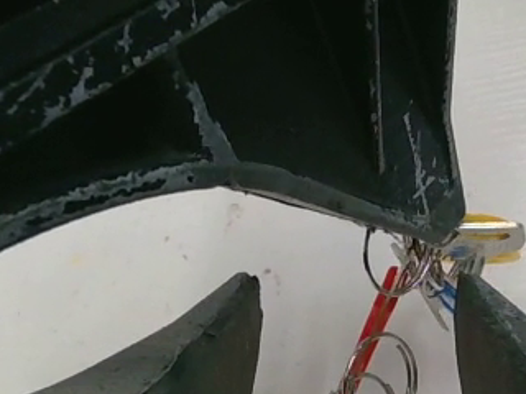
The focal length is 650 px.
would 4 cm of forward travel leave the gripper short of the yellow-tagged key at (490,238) No
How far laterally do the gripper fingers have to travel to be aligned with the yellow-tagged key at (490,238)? Right by 1.3 in
